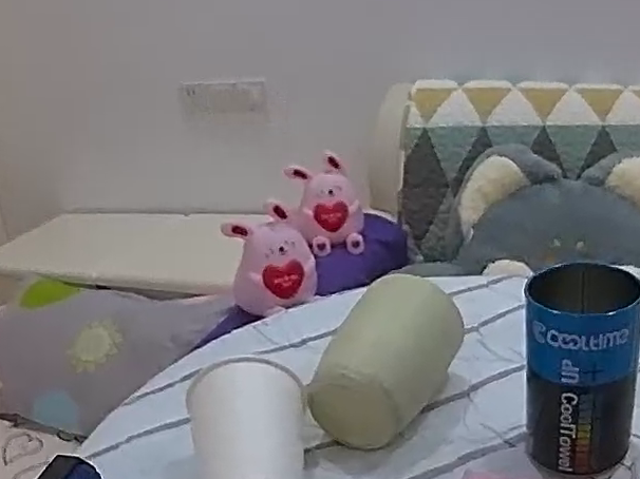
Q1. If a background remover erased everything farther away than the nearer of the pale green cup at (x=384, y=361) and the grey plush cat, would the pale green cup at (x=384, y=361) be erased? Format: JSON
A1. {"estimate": "no"}

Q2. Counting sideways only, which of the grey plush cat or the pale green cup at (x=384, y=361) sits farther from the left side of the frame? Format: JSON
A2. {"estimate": "the grey plush cat"}

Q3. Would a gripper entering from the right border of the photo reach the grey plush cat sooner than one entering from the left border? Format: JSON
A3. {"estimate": "yes"}

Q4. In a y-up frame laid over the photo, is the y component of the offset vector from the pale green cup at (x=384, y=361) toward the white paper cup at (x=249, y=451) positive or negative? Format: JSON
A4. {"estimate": "negative"}

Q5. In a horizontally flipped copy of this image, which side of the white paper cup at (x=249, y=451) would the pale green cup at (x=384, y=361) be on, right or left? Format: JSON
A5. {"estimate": "left"}

